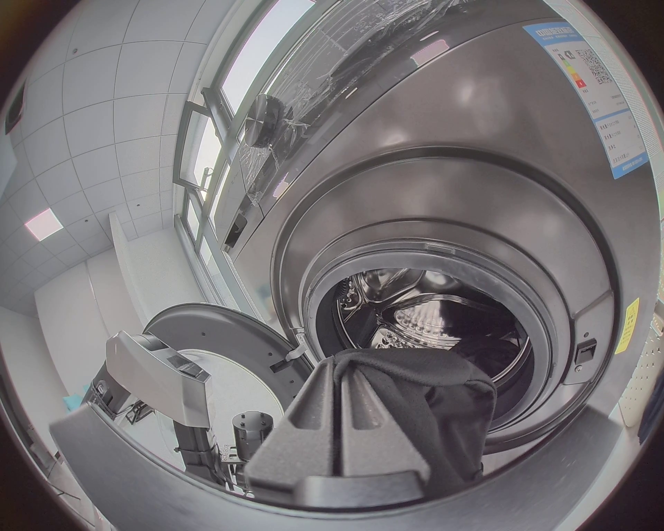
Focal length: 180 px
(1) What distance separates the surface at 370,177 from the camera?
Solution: 132 millimetres
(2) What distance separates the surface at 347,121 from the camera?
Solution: 112 millimetres
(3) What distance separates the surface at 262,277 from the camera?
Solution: 289 millimetres
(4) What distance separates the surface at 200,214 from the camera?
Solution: 2276 millimetres
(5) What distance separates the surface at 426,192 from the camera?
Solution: 113 millimetres
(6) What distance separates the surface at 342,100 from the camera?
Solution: 104 millimetres
